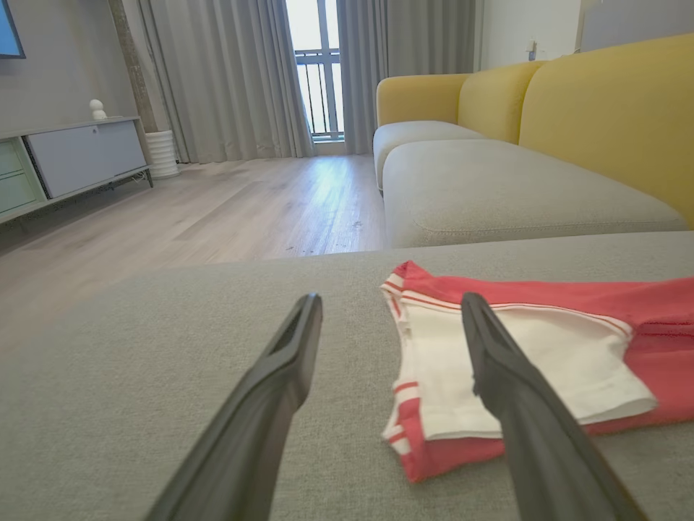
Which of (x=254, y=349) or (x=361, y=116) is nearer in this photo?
(x=254, y=349)

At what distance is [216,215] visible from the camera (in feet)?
6.577

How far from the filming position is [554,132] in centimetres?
118.1

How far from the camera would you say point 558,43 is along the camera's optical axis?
1.668m

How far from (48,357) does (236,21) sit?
3.804 meters

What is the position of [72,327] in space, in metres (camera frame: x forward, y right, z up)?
(0.369, -0.269, -0.066)

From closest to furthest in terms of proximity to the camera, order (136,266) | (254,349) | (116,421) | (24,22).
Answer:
(116,421) < (254,349) < (136,266) < (24,22)

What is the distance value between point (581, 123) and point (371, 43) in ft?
9.178

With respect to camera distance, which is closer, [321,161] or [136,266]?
[136,266]

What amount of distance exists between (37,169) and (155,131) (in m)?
1.418

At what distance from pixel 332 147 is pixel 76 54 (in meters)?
2.046

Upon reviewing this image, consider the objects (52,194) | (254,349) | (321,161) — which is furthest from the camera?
(321,161)

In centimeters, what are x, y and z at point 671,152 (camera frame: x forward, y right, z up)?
(66.2, 68.4, 23.2)

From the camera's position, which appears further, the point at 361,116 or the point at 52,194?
the point at 361,116

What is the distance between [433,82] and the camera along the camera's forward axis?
8.424ft

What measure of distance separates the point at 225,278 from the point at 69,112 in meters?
2.867

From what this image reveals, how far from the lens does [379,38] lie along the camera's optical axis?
10.695 feet

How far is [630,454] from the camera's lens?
0.163 meters

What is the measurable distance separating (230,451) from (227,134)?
13.283ft

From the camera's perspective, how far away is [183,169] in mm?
3508

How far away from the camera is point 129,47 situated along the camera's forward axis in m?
2.870

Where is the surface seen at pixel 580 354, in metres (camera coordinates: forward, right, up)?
(0.211, 0.152, -0.061)

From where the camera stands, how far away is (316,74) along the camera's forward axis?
3.582m
